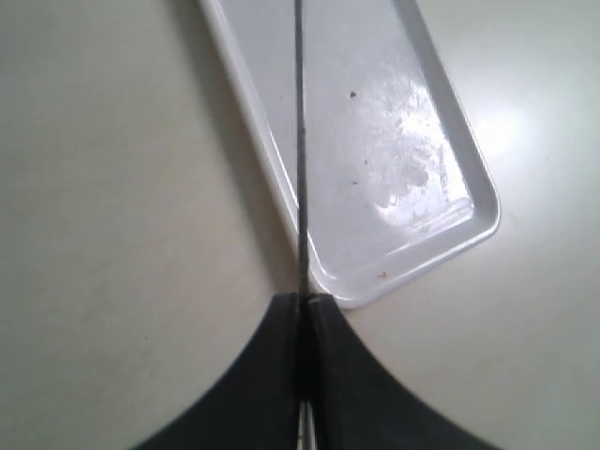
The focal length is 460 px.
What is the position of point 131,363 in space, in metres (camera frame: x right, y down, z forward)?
(-0.071, 0.068, 0.199)

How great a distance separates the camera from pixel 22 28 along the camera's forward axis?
0.214 m

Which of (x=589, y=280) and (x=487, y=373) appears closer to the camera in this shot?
(x=487, y=373)

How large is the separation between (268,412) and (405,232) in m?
0.249

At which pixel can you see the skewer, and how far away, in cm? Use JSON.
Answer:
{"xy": [301, 140], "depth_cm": 27.7}

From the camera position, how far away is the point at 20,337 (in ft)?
0.596

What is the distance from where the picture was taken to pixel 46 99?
0.691 feet

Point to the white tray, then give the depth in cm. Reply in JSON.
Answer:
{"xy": [441, 140], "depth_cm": 35.2}

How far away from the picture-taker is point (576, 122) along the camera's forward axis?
482mm

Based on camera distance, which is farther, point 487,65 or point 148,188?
point 487,65

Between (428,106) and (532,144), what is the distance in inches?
5.39

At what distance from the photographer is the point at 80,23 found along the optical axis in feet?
0.750

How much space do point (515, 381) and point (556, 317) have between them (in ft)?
0.261

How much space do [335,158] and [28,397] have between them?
0.644 ft

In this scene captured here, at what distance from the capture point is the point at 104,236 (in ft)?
0.681

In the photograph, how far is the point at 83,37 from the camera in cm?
22.8

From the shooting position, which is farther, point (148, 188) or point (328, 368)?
point (148, 188)

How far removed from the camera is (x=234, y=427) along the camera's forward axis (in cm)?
6.3

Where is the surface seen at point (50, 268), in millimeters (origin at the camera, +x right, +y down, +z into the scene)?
(-103, 27, 193)
